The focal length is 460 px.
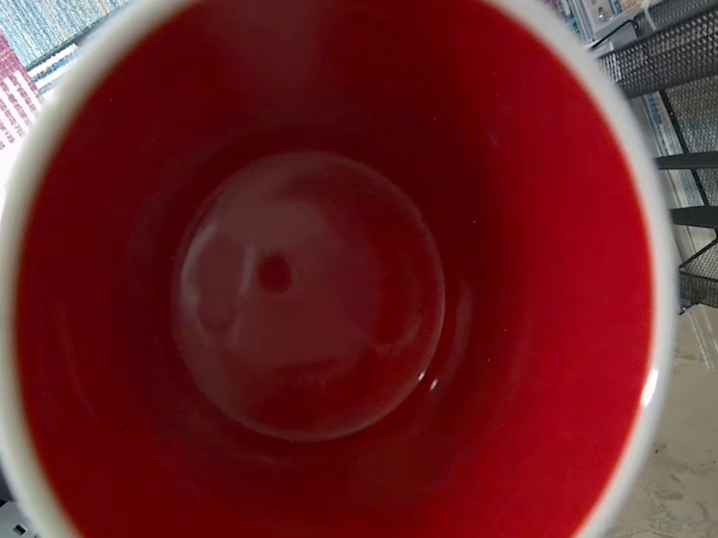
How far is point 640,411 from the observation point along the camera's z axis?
59mm

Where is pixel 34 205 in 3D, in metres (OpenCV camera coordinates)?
(-0.038, -0.007, 0.055)

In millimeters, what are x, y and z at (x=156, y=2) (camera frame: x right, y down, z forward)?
(-23, -29, 57)

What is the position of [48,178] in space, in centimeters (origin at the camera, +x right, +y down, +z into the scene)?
(-3.7, -1.0, 5.6)

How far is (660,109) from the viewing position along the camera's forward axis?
63.3 centimetres

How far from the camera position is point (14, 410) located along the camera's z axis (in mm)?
53

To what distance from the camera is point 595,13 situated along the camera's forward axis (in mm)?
655

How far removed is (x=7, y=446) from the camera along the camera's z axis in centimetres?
5.1

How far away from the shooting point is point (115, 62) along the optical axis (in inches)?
2.22

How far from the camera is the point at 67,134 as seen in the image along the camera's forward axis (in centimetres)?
5.6

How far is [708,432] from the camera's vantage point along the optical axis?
18.81 inches

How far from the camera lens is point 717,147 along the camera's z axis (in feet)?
1.948
